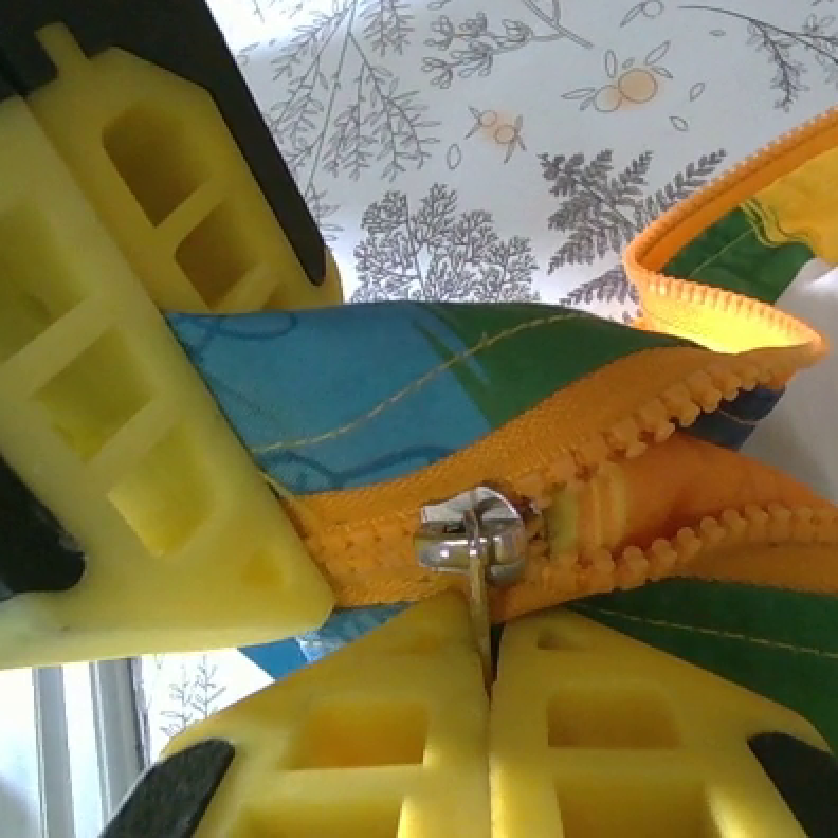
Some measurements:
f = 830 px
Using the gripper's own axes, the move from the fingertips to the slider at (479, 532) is 0.1 cm left, 2.0 cm up and 0.5 cm back.
